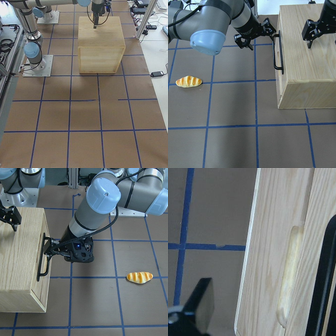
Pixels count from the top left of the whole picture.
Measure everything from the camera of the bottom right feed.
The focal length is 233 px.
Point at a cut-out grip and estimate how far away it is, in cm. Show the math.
Pixel: (287, 273)
Endpoints: (280, 324), (298, 226)
Size in pixels = sqrt((298 - 280)^2 + (324 - 226)^2) = 100 px
Actual size: about 12.5 cm
Distance from the camera = focal length * actual size / size in pixels = 233 * 12.5 / 100 = 29.1 cm
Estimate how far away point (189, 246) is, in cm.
38.3
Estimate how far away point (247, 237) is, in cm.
42.0
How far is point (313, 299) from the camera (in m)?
0.191
